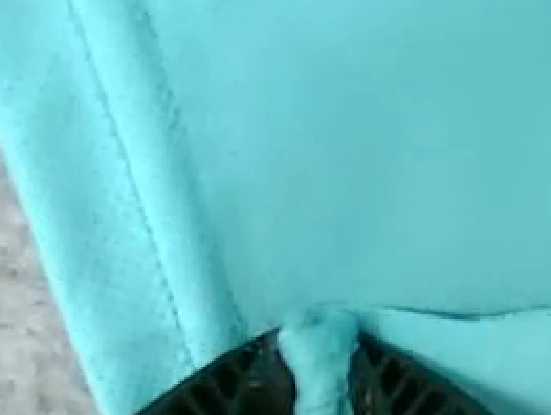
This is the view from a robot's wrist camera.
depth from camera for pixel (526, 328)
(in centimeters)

Estimated at 12.5 cm.

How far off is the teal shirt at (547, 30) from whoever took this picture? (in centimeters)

I'd say 11.5 cm.

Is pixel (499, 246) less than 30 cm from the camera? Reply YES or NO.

YES

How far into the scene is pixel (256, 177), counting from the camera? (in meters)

About 0.123 m from the camera.

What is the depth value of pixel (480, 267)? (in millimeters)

It's 125 mm away.

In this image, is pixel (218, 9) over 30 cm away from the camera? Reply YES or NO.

NO

